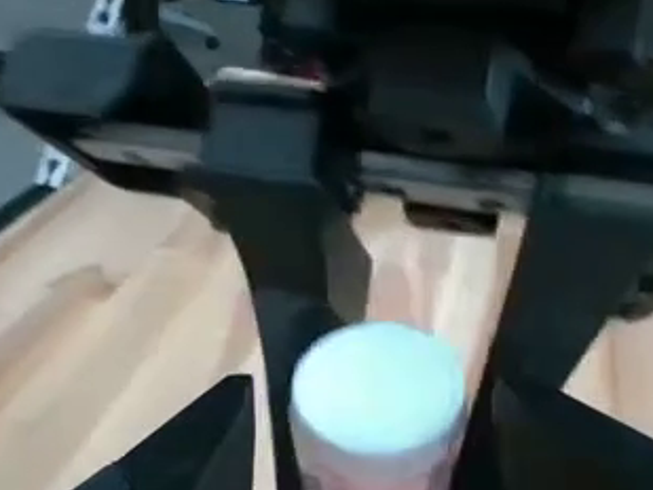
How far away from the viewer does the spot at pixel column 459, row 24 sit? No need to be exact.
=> around 12 centimetres
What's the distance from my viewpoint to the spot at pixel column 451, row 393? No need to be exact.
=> around 10 centimetres
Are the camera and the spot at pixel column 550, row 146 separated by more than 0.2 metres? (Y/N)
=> N
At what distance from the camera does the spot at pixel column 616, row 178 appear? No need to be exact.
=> around 12 centimetres
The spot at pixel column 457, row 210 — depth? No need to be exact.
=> around 15 centimetres
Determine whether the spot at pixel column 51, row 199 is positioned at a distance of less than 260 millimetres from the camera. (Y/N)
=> N
